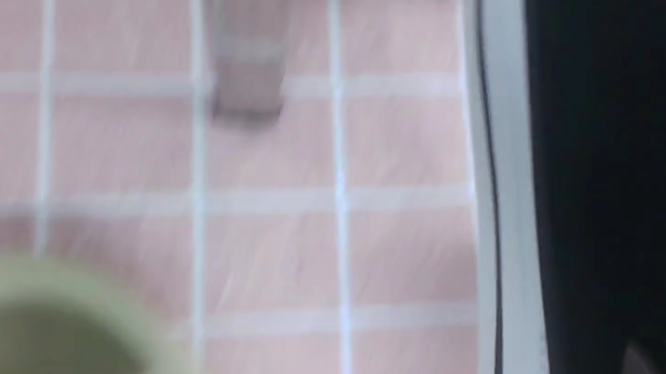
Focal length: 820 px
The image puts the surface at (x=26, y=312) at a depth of 240 millimetres.
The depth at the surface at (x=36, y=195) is 271 millimetres.
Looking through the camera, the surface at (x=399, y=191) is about 288 millimetres away.
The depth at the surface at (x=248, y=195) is 280 millimetres.
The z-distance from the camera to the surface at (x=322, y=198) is 284 millimetres.
